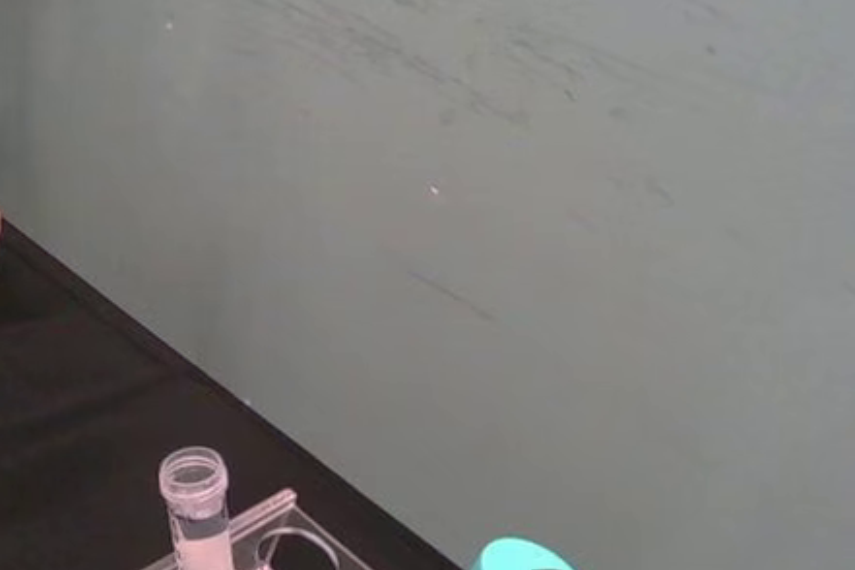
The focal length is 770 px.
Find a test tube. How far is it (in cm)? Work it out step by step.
Location: (192, 474)
Edges: (176, 550), (230, 546)
Apparent size = sqrt((230 - 176)^2 + (550 - 546)^2) = 54 px
Real size ≈ 1.5 cm
Depth = focal length * real size / apparent size = 770 * 1.5 / 54 = 21.4 cm
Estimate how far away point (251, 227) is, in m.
0.89
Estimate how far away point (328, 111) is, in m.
0.80
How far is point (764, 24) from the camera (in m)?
0.56
